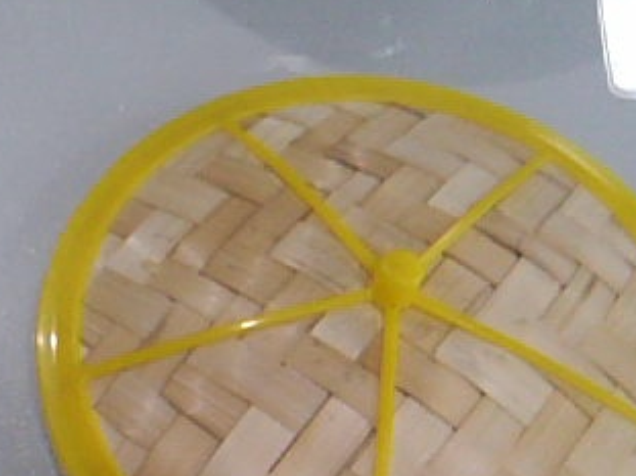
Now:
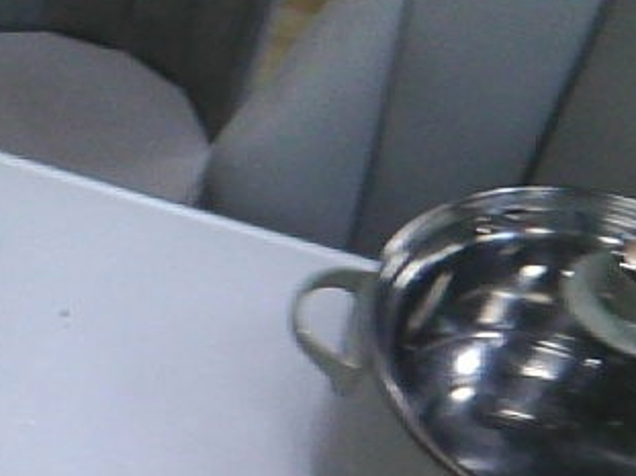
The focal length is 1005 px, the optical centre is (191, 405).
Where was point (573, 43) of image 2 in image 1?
out of view
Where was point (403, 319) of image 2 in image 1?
out of view
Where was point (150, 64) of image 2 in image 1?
out of view
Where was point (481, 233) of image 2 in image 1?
out of view
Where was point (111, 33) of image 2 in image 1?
out of view
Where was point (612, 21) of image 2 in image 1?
out of view
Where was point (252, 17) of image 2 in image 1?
out of view
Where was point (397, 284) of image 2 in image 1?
out of view
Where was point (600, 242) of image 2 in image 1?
out of view
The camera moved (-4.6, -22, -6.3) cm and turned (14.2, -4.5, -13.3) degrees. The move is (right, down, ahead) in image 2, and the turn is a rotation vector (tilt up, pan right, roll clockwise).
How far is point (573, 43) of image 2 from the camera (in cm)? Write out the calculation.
Same point in image 1: out of view, so can't triangulate
Estimated depth ≈ 78.4 cm
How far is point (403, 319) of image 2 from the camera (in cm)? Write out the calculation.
Same point in image 1: out of view, so can't triangulate
Estimated depth ≈ 48.5 cm
